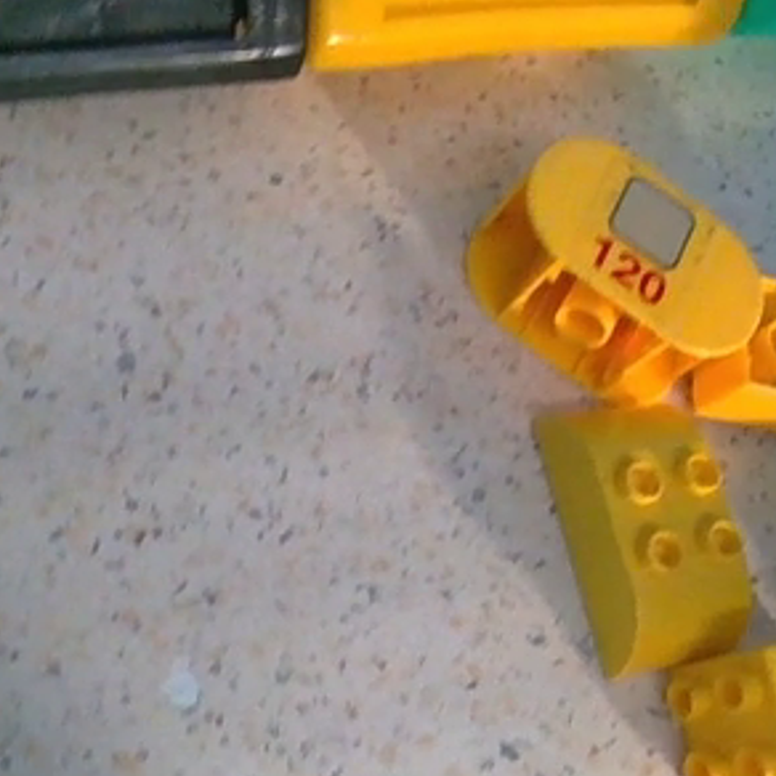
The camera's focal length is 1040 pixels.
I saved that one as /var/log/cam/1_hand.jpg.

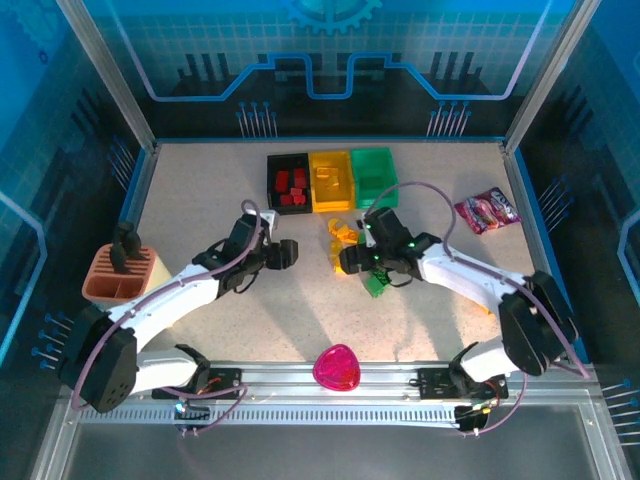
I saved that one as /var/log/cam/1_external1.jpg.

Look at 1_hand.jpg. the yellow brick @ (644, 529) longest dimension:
6.0cm
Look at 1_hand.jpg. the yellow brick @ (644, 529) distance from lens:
22.6cm
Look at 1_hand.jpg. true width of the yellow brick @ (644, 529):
3.6cm
